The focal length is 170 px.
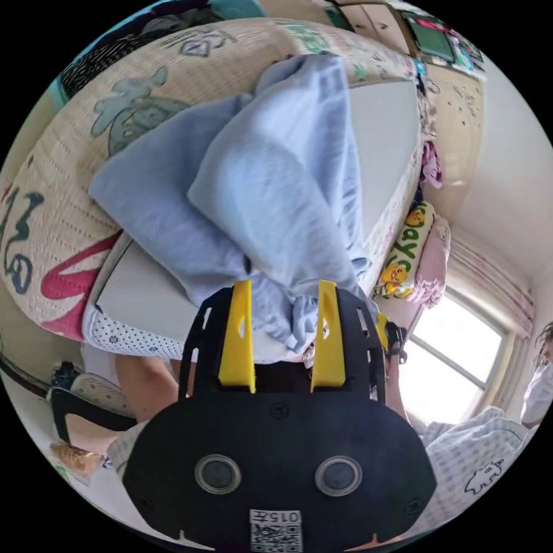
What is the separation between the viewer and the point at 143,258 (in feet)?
0.372

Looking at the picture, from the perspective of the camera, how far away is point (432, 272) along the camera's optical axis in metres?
0.906

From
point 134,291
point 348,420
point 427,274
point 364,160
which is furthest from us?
point 427,274

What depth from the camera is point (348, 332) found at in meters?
0.078

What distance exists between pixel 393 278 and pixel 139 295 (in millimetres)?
1430

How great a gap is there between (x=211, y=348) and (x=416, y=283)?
1483 mm

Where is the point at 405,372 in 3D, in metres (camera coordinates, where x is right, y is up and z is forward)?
(1.370, -1.037, 1.310)

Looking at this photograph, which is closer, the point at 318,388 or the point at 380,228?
the point at 318,388

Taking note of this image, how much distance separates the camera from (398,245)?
3.677 feet

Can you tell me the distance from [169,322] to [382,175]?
630mm

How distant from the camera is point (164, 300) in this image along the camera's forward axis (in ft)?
0.467

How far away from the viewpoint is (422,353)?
130.8 cm

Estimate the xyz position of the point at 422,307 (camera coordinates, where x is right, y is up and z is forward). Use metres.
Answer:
(1.633, -0.348, 1.440)

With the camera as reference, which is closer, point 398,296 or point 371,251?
point 371,251

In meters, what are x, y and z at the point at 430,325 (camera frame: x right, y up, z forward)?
(1.750, -0.555, 1.383)

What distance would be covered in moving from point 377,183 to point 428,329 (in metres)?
1.923

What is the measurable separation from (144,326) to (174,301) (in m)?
0.044

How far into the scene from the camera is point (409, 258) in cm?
104.9

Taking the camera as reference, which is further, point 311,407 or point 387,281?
point 387,281

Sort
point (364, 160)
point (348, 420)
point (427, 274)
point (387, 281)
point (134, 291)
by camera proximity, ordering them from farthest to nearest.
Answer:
point (387, 281)
point (427, 274)
point (364, 160)
point (134, 291)
point (348, 420)

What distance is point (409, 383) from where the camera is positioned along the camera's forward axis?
123.8cm

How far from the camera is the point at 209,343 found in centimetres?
7.6

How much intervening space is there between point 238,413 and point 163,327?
0.154 metres
